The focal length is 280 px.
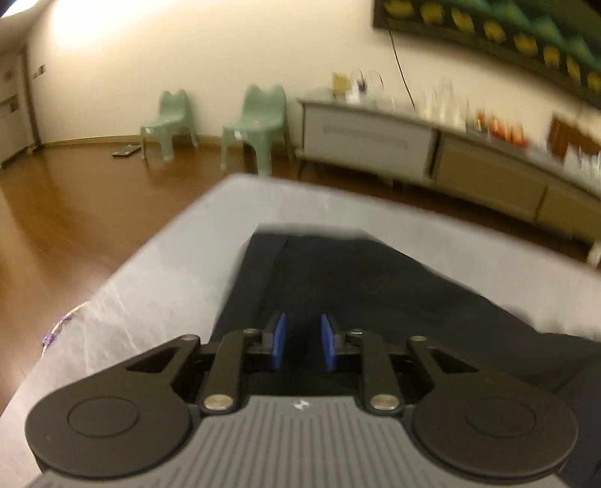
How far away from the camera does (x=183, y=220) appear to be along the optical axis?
38.7cm

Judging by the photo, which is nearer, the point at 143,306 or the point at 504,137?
the point at 143,306

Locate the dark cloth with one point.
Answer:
[338, 285]

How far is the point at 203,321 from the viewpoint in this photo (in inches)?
10.18

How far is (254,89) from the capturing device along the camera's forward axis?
146.6 cm

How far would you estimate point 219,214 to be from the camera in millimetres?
398

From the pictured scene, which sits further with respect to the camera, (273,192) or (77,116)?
(77,116)

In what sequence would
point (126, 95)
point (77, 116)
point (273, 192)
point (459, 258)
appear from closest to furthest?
point (459, 258) → point (273, 192) → point (126, 95) → point (77, 116)

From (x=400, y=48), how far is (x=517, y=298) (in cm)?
142.9

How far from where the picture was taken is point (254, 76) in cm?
148.8

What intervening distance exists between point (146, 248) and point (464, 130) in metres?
1.272

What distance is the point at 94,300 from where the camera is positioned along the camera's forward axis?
26.5 cm

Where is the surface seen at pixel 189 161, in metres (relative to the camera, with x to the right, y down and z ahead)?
(-0.770, -0.655, 1.759)

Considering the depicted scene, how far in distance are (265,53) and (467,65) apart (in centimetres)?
115.9

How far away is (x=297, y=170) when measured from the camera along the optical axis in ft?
5.090

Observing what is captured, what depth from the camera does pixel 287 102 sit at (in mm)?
1530

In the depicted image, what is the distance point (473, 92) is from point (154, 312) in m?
1.632

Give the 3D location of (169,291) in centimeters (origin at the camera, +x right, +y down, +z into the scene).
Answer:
(-14.6, 3.8, 28.5)
